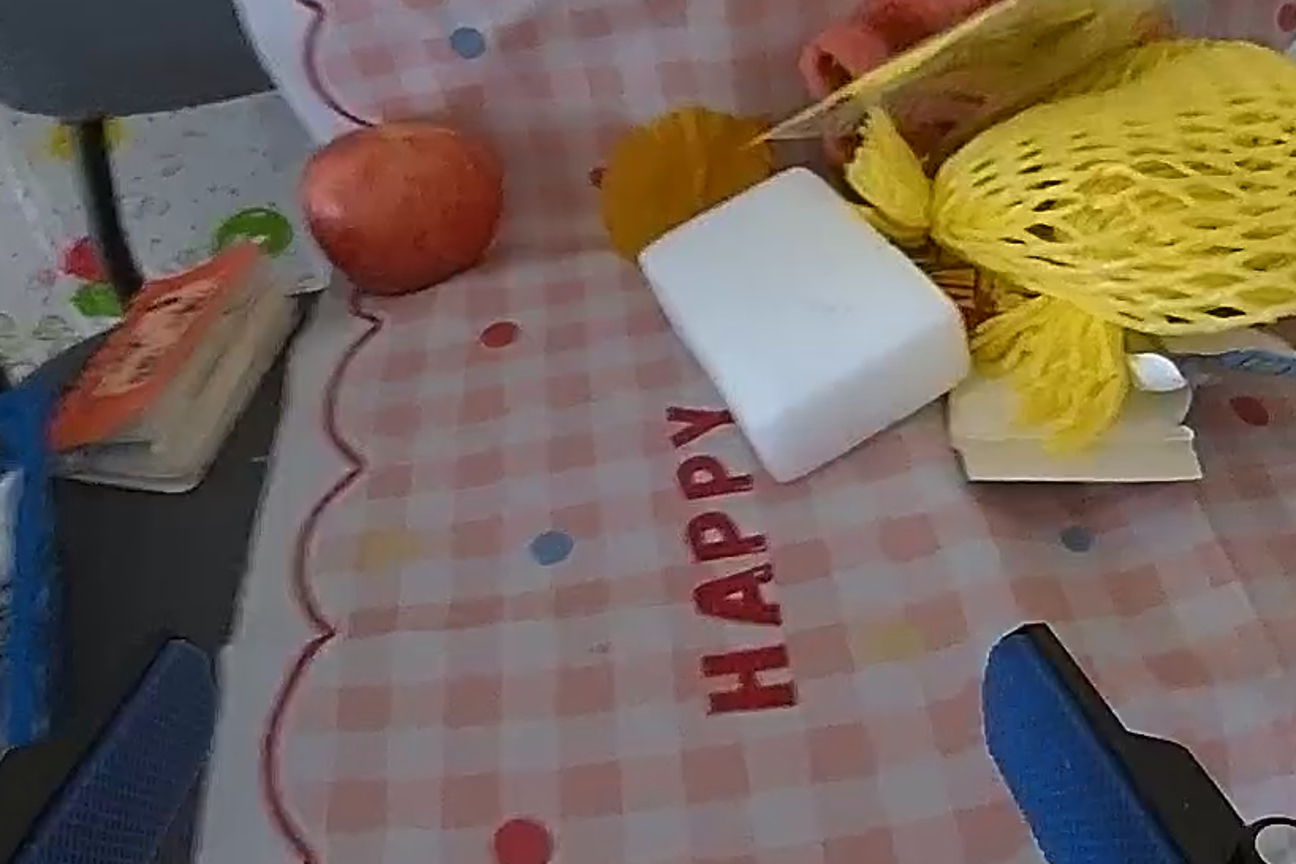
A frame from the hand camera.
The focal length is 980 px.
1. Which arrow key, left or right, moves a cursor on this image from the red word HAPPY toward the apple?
left
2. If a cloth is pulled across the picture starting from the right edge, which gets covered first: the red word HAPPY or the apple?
the red word HAPPY
